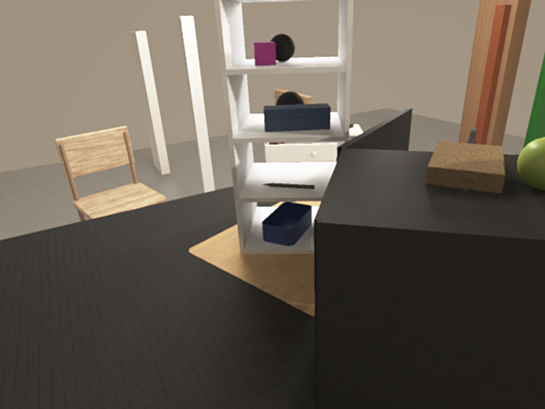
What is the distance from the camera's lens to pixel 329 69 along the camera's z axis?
71.9 cm

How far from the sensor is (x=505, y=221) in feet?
1.15

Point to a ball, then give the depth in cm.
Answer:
(283, 47), 81.6 cm

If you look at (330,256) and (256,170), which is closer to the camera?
(330,256)

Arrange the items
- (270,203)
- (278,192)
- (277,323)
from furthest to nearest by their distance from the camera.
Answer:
(270,203) > (278,192) > (277,323)

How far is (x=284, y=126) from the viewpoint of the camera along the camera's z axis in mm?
825

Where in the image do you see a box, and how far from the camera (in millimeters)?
(467, 167), 421 millimeters

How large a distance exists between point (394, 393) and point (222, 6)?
2.242 ft

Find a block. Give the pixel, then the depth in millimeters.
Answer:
(296,118), 817 millimeters

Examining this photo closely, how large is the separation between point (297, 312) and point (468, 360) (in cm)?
36.4

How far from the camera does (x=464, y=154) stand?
46.2cm

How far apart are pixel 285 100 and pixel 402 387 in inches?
25.42

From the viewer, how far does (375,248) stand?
36.4cm

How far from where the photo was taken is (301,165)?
102.6 centimetres

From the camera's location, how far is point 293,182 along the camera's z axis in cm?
91.7

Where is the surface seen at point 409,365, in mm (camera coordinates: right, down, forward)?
(149, 176, 413)

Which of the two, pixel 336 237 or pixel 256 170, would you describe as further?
pixel 256 170

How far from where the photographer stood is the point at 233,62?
0.81 metres

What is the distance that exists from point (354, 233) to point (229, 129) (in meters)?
0.49

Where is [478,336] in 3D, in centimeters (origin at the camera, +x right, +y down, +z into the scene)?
(20.6, 13.3, 37.4)
